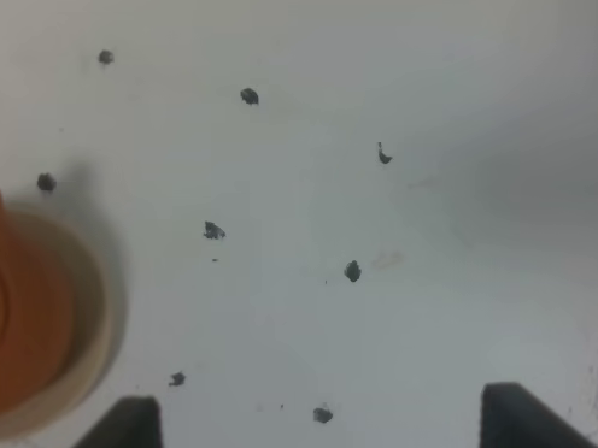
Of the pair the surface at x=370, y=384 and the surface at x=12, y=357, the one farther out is the surface at x=370, y=384.
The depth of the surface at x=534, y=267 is 34.7 centimeters.
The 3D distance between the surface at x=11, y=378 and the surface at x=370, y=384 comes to 15.7 centimeters.
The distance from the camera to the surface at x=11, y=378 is 29.5 centimeters.
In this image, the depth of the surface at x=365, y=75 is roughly 37.1 centimeters.
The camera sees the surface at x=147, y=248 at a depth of 35.5 centimeters.
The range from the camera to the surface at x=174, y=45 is 37.7 centimeters.
